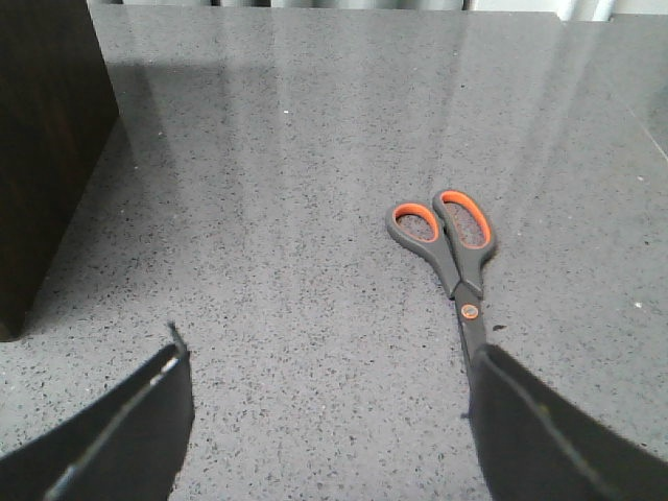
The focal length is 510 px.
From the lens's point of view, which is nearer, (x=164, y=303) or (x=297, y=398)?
(x=297, y=398)

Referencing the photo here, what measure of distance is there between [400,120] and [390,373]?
0.898 ft

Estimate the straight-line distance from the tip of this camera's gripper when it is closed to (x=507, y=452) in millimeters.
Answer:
38

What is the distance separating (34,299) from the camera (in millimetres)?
334

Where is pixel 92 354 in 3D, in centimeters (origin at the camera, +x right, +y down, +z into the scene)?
(-14.7, 6.9, 30.9)

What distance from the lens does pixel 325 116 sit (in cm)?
49.7

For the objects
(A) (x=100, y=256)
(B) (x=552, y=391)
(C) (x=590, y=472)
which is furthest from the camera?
(A) (x=100, y=256)

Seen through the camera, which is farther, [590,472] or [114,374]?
[114,374]

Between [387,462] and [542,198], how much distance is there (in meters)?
0.255

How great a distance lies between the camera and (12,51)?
30.2 centimetres

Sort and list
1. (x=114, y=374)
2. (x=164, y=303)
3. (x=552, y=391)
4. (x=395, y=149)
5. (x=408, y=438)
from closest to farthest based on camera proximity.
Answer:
(x=552, y=391)
(x=408, y=438)
(x=114, y=374)
(x=164, y=303)
(x=395, y=149)

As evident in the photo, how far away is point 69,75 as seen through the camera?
37.9cm

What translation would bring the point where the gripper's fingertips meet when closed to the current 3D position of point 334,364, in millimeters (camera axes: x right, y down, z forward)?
(-3, 44, 193)

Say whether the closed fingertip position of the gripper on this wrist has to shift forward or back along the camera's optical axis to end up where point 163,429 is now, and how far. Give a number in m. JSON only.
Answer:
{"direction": "back", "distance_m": 0.020}

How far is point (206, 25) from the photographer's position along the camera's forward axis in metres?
0.625

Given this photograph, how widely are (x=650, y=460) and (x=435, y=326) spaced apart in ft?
0.855

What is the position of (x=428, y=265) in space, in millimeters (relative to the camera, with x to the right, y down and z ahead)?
(65, 19, 367)

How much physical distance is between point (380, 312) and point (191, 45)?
41.9 cm

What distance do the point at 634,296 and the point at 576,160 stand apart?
153mm

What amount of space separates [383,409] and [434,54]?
0.440m

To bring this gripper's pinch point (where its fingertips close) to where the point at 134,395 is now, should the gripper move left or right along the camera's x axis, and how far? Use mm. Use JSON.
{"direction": "left", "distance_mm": 36}

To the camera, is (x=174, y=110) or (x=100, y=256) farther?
(x=174, y=110)

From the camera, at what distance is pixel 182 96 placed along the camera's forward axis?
513 mm

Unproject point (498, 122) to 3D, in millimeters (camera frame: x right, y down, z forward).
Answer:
(156, -113, 499)

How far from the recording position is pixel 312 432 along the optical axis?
28.1 cm

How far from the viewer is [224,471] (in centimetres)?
26.6

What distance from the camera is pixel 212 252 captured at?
370 millimetres
